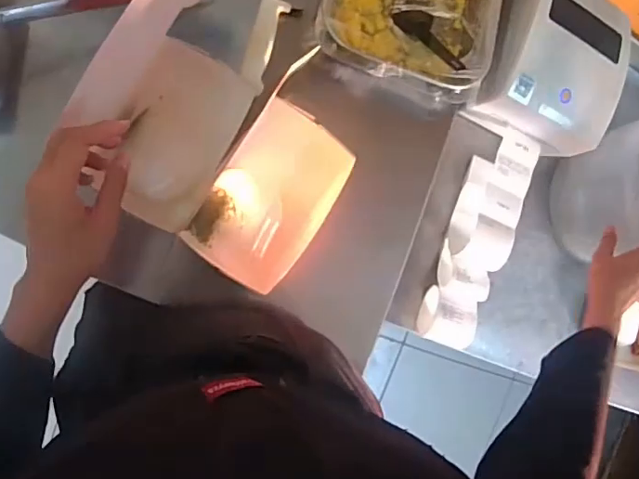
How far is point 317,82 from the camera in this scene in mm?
724

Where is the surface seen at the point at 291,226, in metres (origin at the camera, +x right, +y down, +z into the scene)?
(-0.031, -0.014, 0.620)

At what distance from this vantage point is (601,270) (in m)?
0.604

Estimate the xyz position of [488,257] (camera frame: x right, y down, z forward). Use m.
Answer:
(0.226, 0.027, 0.746)

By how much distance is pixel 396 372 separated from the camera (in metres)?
1.517

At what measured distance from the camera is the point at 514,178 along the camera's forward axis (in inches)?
28.77

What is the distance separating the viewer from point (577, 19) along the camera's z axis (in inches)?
25.61

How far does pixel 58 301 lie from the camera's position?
0.390 m

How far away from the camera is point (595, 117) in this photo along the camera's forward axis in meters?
0.700

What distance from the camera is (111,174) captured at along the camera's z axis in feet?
1.377

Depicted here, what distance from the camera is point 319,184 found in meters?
0.617

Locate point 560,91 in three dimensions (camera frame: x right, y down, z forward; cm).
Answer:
(31.0, -18.3, 66.8)
